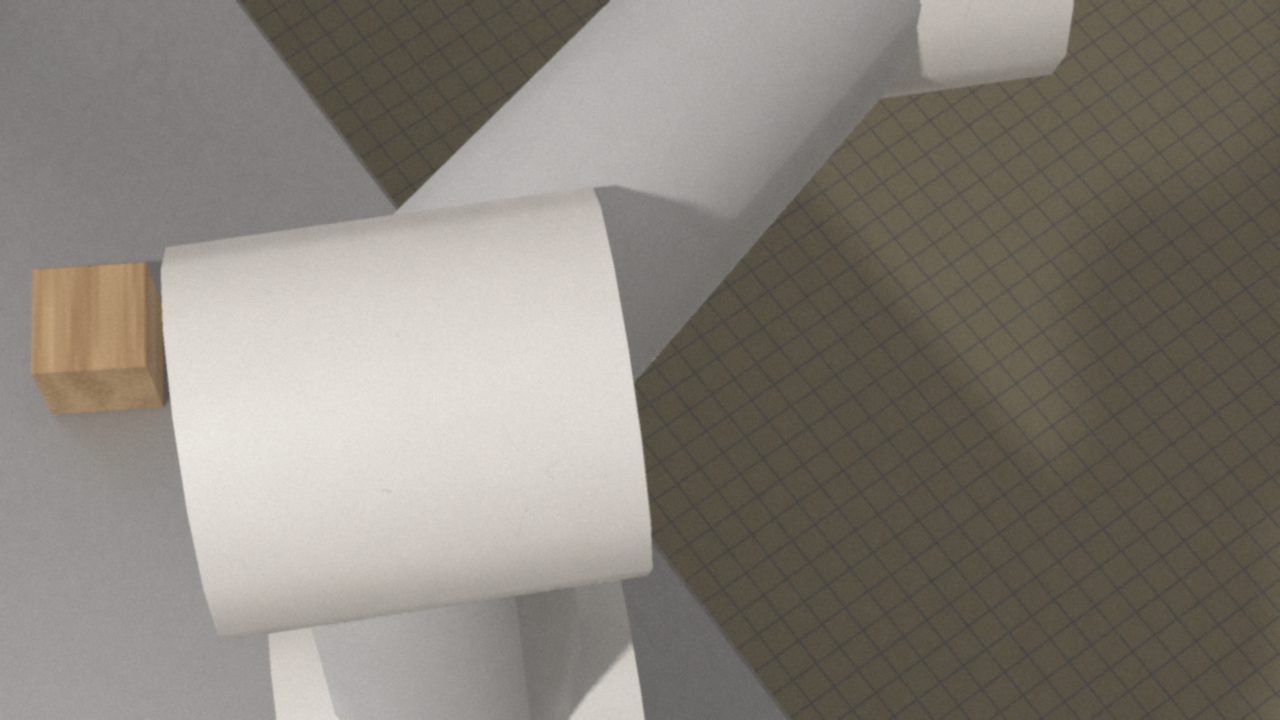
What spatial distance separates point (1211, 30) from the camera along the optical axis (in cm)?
204.7

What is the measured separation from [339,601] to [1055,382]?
1272 mm

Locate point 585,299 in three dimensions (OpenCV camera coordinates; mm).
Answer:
(-14, -15, 707)

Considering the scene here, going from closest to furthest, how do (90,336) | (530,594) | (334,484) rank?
(334,484) < (530,594) < (90,336)

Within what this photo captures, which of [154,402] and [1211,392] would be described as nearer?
[154,402]

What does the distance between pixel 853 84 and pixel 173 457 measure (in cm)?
43.1

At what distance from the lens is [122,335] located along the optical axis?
1130 millimetres

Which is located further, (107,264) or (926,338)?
(926,338)

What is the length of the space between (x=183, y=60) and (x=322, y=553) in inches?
22.32

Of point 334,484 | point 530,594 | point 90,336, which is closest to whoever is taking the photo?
point 334,484

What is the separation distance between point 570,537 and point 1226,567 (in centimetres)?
124.9

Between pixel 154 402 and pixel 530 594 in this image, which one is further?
pixel 154 402

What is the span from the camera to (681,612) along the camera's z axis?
113.6cm

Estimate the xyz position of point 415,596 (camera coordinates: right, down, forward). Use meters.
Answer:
(-0.059, 0.062, 0.728)

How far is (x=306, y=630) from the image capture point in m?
0.90

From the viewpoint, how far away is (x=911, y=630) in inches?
73.67

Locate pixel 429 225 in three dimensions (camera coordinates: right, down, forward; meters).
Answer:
(-0.055, -0.035, 0.731)

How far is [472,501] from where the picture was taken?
0.71 m

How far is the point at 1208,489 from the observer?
191.1 cm

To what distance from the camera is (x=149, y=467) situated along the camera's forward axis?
45.59 inches

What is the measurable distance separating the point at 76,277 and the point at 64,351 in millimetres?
33

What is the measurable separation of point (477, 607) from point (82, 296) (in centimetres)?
41.9

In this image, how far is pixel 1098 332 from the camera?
1955mm
